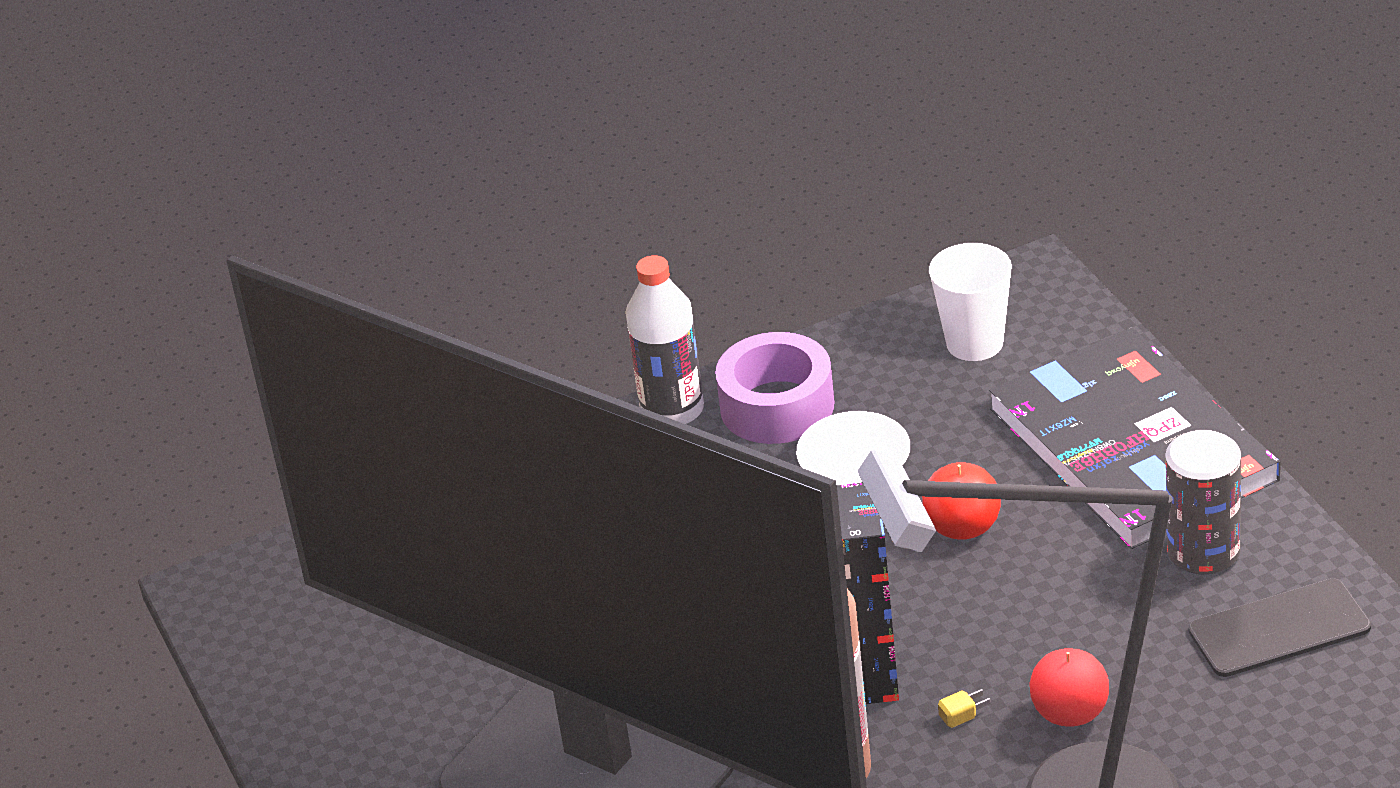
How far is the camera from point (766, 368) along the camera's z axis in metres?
3.227

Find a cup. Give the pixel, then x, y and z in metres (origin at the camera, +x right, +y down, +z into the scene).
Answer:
[972, 298], at (0.262, -0.092, 3.168)

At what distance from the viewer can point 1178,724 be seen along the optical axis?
9.285ft

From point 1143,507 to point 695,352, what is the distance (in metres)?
0.464

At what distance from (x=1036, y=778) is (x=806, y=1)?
255.0 centimetres

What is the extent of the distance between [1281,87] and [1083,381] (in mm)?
1809

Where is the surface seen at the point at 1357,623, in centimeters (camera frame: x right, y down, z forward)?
(57.7, 20.1, 289.0)

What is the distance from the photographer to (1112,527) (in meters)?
3.026

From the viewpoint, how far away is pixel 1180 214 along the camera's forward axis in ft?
15.190

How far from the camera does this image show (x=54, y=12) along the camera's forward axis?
5342mm

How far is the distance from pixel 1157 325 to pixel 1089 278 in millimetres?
1156

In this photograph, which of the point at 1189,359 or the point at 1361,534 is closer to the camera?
the point at 1361,534

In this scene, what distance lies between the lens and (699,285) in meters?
4.617

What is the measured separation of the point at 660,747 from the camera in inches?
112.50

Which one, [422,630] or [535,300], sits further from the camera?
[535,300]

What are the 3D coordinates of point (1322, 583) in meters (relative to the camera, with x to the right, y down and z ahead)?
(0.554, 0.169, 2.933)

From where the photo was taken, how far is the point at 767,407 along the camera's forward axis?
10.296 ft

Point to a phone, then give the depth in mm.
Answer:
[1279,627], 2896 mm

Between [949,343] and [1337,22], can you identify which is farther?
[1337,22]
